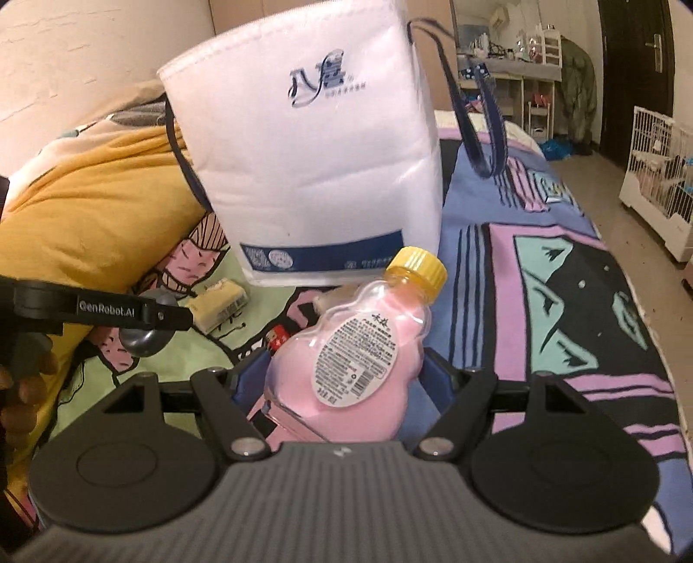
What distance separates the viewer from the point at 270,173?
297 millimetres

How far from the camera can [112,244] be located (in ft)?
1.287

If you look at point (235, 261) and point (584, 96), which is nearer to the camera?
point (235, 261)

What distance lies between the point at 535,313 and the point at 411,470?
1.033 feet

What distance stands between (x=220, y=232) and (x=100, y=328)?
280 millimetres

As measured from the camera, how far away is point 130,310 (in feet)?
0.507

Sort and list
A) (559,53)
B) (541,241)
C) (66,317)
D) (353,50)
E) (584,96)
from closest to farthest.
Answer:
(66,317)
(353,50)
(541,241)
(559,53)
(584,96)

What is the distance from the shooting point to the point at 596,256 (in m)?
0.343

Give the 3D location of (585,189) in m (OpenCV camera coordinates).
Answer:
(1.539, -0.545, 1.560)

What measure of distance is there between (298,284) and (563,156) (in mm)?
2563

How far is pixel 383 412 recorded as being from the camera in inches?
4.45

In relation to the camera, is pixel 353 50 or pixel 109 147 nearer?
pixel 353 50

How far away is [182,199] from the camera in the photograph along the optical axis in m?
0.533

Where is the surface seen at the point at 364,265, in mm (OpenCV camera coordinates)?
(26, -11, 365)

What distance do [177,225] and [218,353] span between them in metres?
0.287

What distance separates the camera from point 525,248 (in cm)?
38.0

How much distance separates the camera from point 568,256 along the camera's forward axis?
0.348m

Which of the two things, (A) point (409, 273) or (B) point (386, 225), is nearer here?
(A) point (409, 273)

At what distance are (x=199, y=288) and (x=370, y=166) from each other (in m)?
0.315

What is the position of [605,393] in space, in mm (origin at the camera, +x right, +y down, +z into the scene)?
(237, 107, 203)

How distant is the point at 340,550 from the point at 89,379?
1.563 feet

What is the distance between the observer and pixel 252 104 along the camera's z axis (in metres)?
0.247

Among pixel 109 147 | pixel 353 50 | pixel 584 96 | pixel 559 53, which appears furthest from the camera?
pixel 584 96
